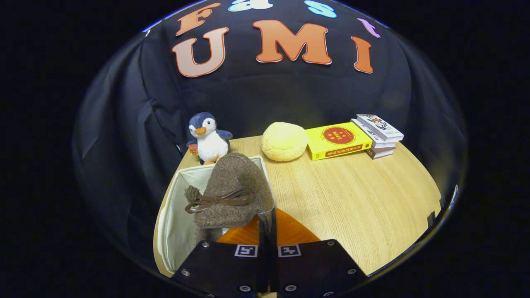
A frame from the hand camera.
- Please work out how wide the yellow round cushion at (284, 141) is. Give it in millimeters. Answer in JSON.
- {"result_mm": 159}
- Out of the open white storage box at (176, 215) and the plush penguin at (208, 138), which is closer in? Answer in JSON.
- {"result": "open white storage box"}
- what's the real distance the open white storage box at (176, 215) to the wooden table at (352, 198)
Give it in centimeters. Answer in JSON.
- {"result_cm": 43.6}
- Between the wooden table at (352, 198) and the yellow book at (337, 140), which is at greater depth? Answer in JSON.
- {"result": "yellow book"}
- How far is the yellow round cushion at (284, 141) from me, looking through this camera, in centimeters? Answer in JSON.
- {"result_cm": 41.8}
